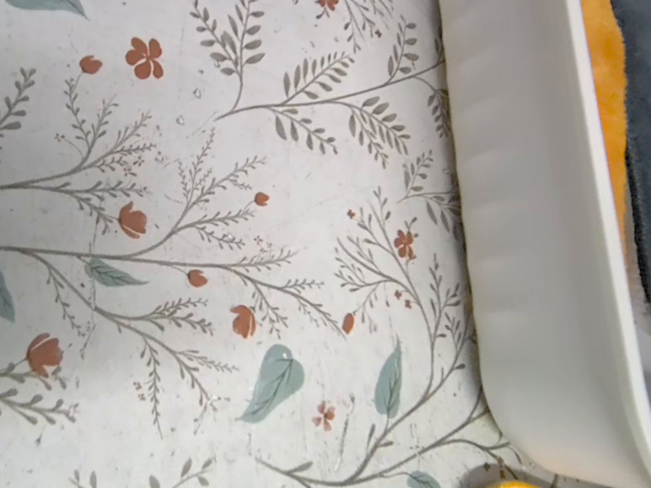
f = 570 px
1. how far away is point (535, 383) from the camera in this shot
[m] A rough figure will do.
0.27
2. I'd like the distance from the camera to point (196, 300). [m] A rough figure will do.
0.20
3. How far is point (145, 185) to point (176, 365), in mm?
62
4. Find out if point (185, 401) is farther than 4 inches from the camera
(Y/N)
Y
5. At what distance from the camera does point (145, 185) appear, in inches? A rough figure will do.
8
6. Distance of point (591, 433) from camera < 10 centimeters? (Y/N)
N
